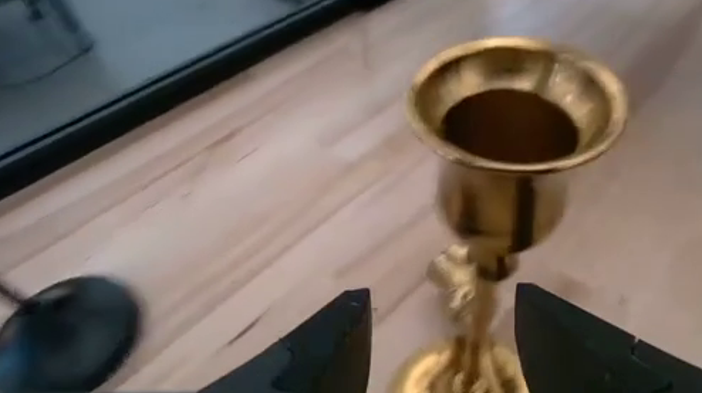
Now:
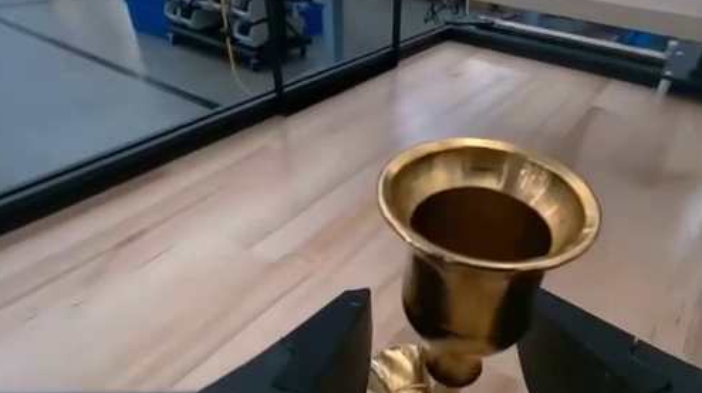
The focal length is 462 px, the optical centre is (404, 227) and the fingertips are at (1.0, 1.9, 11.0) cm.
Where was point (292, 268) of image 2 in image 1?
[367, 168]
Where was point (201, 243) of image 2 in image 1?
[286, 142]
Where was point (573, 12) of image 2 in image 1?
out of view
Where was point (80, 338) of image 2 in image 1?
[191, 223]
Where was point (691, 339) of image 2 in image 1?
out of view
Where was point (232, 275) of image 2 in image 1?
[313, 173]
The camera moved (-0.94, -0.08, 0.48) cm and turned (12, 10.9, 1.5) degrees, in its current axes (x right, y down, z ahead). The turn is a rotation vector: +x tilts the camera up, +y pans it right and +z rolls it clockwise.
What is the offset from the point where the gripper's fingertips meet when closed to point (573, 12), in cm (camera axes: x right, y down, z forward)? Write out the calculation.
Same point in image 1: out of view, so can't triangulate
Depth ≈ 27.0 cm
Right of the camera ≈ 10.0 cm
Down from the camera ≈ -12.7 cm
Offset = (right, down, depth) − fingertips = (10.0, -12.7, 27.0) − (1.0, 1.9, 11.0) = (9.0, -14.6, 16.0) cm
Would closing now pinch that exact spot? no
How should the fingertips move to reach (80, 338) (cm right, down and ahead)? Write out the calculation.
Same point in image 1: (191, 223)
Lens distortion: small, but there's too little parallax to triangulate reliably
Depth ≈ 23.3 cm
Right of the camera ≈ -16.6 cm
Down from the camera ≈ 5.7 cm
Offset = (right, down, depth) − fingertips = (-16.6, 5.7, 23.3) − (1.0, 1.9, 11.0) = (-17.6, 3.8, 12.3) cm
Would closing now pinch that exact spot? no
